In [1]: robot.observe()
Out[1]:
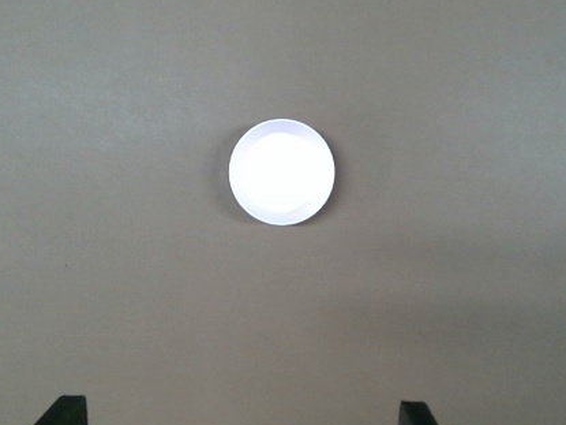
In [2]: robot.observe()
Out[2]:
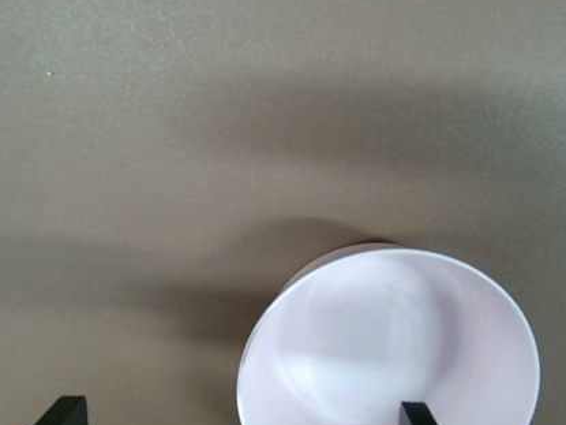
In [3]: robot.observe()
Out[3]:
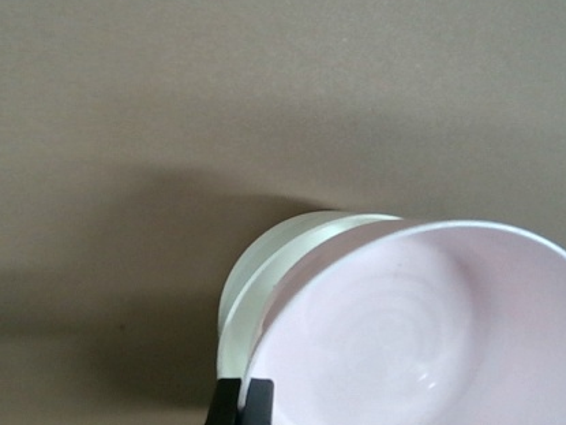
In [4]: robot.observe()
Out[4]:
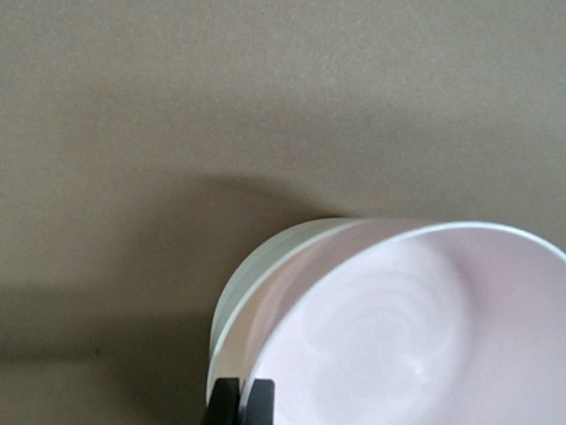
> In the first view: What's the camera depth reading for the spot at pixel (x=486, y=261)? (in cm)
64.9 cm.
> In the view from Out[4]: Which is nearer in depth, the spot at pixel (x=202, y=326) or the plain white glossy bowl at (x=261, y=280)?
The plain white glossy bowl at (x=261, y=280).
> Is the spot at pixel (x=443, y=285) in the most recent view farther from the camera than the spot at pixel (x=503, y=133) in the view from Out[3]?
No.
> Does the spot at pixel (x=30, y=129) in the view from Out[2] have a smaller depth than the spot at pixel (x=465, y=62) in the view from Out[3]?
Yes.
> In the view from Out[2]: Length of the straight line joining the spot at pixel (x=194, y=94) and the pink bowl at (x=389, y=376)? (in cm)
15.6 cm.
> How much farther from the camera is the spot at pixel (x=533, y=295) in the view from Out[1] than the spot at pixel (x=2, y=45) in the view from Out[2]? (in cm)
44.0 cm.
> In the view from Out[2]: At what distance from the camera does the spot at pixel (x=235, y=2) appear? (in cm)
21.0 cm.
